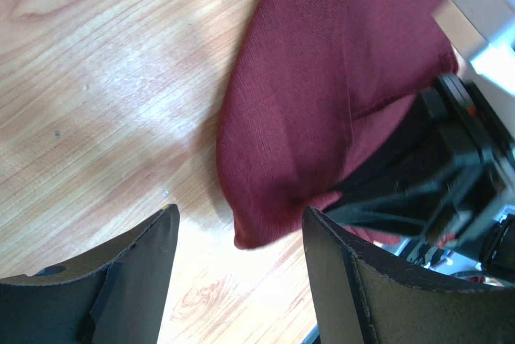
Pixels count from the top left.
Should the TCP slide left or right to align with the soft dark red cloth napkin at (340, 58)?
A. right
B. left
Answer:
A.
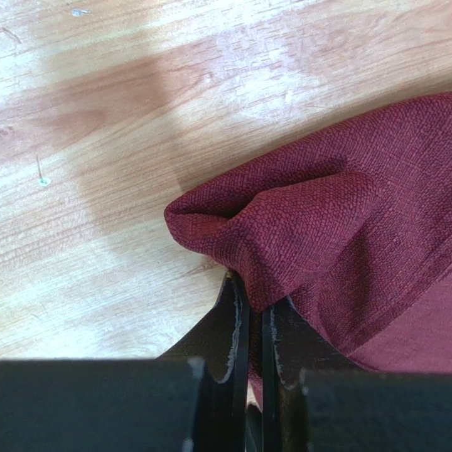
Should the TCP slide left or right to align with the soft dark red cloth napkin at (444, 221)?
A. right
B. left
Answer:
A.
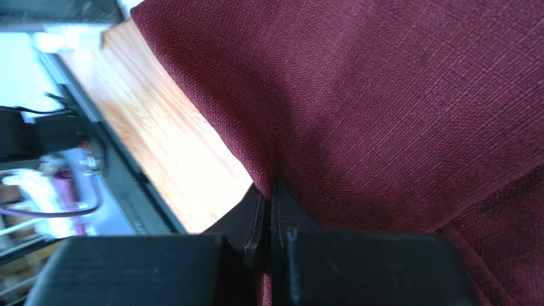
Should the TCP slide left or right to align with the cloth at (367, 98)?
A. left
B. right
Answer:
B.
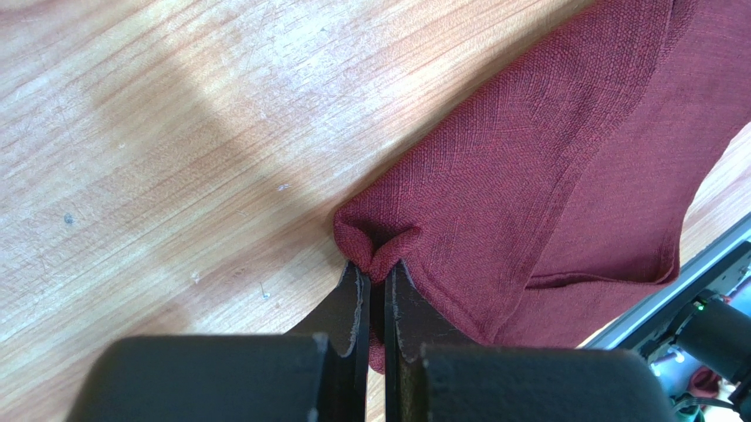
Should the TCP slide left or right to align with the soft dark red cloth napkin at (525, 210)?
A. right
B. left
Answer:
A.
